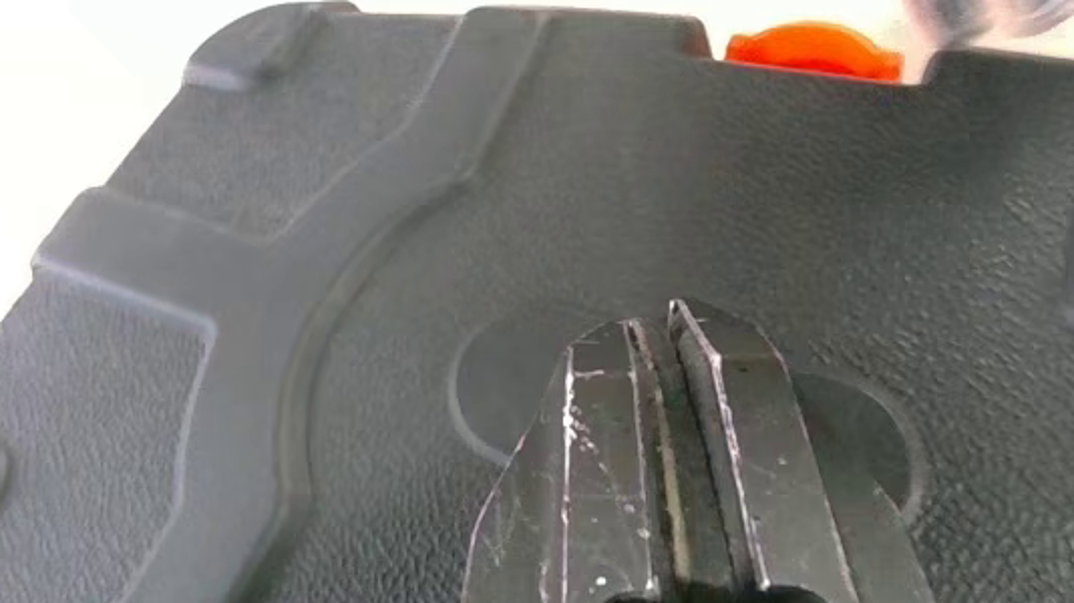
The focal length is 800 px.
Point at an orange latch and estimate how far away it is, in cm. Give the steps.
Location: (813, 47)
Edges: (733, 36), (902, 58)
Span in pixels = sqrt((902 - 733)^2 + (58 - 36)^2) = 170 px
Actual span: about 3.1 cm
Depth = focal length * actual span / span in pixels = 800 * 3.1 / 170 = 14.6 cm
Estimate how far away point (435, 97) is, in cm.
14.7
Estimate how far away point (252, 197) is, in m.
0.15
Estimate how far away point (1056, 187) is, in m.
0.12
